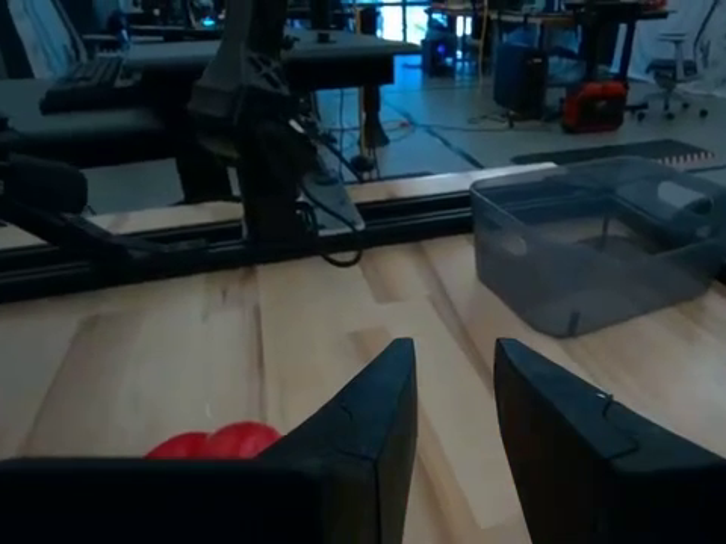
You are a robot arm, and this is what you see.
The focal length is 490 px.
point x=546, y=222 compared to the red pepper near x=212, y=443, nearer:
the red pepper near x=212, y=443
proximity winner point x=492, y=464 vs point x=684, y=92:
point x=492, y=464
distance from camera to point x=714, y=144:
10.7 feet
straight-line distance the red pepper near x=212, y=443 to point x=492, y=464:
0.5 feet
